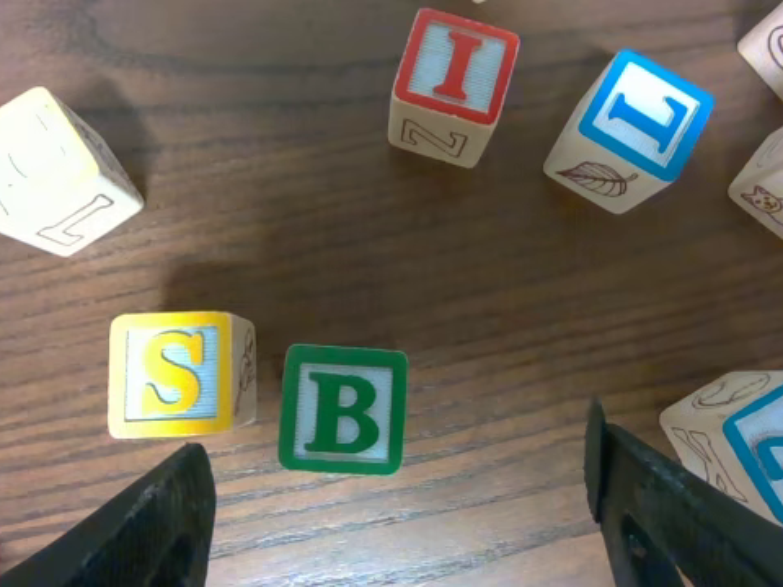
> If a visual-servo error is the blue-lettered cube at (760, 434)'s pixel position minus the block at (623, 147)'s, does the x part of that error point right or left?
right
> After an up-down flip of the picture, where would the blue-lettered cube at (760, 434) sit relative to the block at (623, 147): right or left?
right
